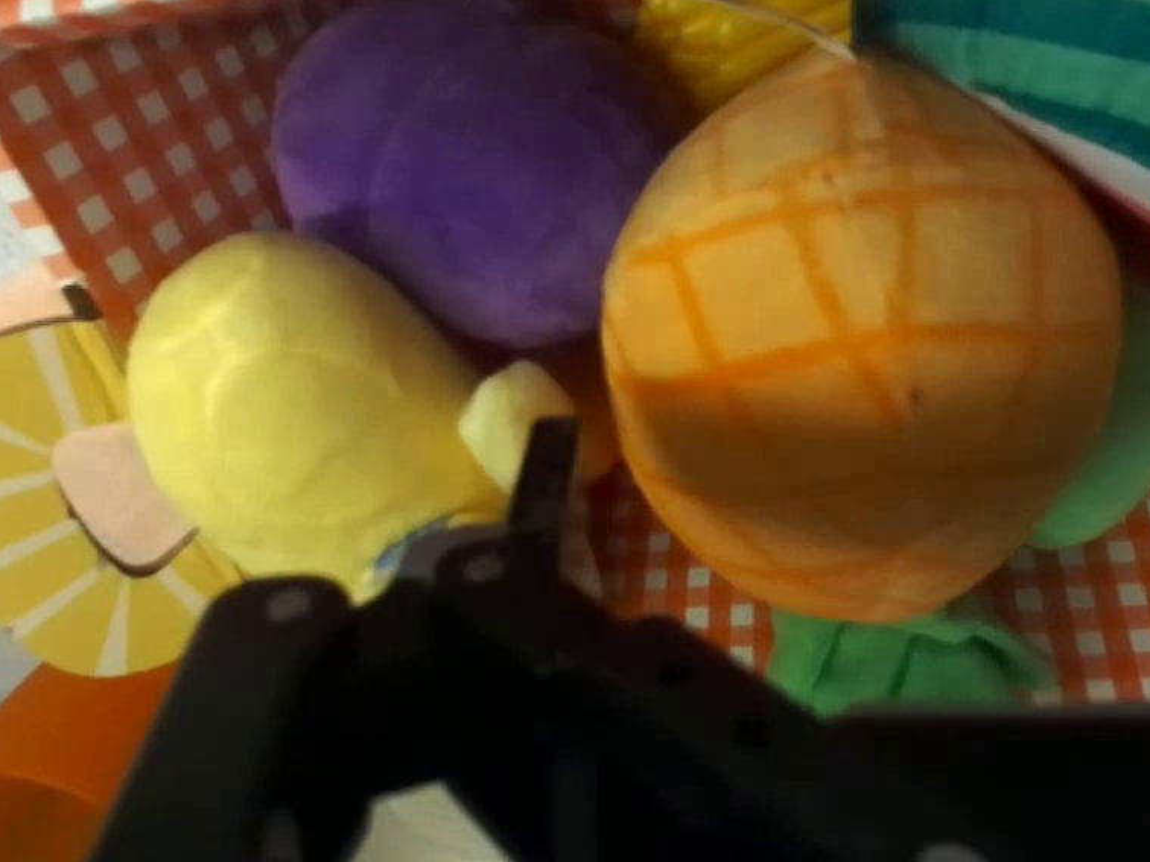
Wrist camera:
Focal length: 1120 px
Question: How far should the jaws open to grab the orange crosshatched pineapple at (861, 294)?
Answer: 8 centimetres

Question: What's the range from the camera to the orange crosshatched pineapple at (861, 294)?
Answer: 15 centimetres

